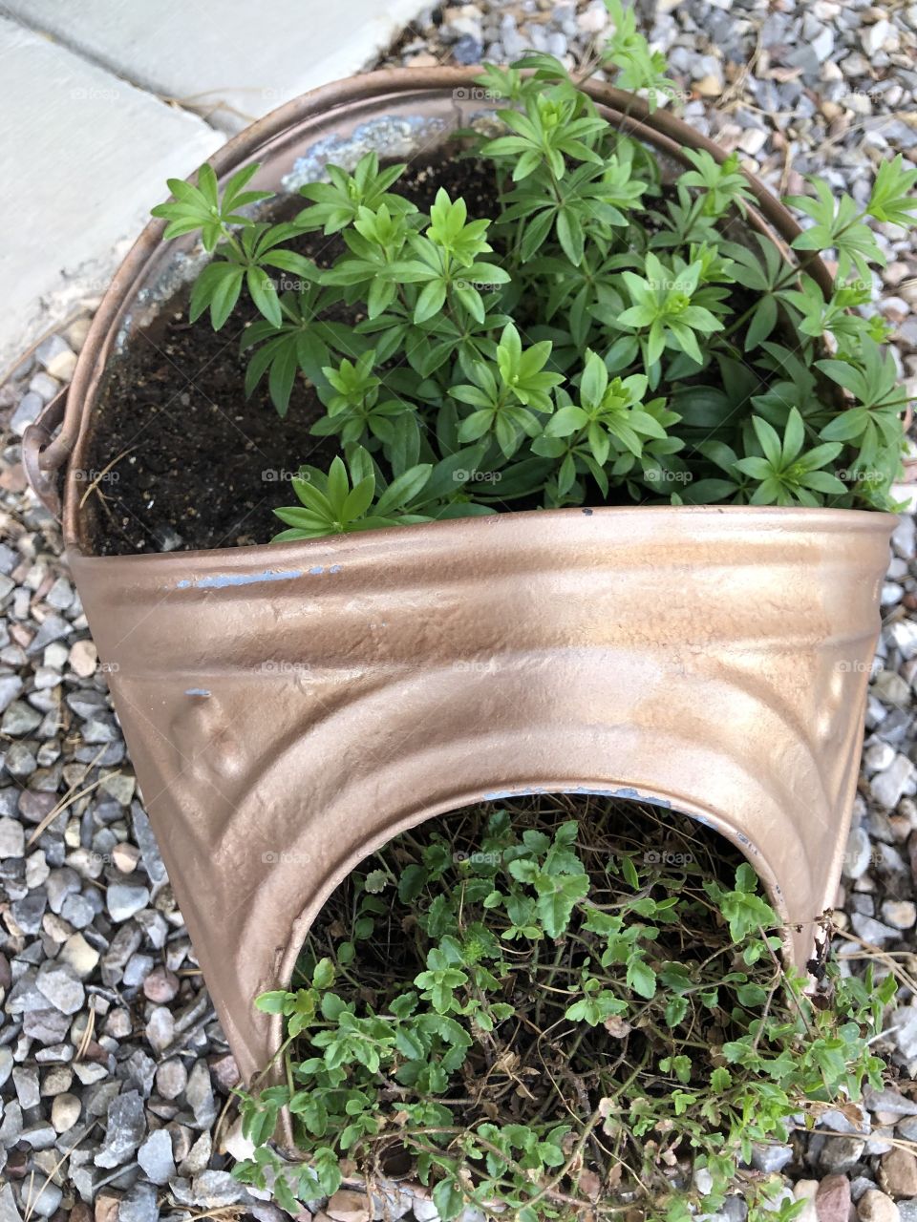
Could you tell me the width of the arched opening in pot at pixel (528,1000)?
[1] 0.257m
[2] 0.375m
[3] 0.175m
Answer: 1
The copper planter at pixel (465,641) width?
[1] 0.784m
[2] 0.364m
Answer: 2
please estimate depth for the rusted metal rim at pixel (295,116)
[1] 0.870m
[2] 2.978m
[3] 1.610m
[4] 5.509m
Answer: 1
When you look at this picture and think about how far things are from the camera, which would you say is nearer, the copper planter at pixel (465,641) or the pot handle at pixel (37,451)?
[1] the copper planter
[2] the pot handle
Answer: 1
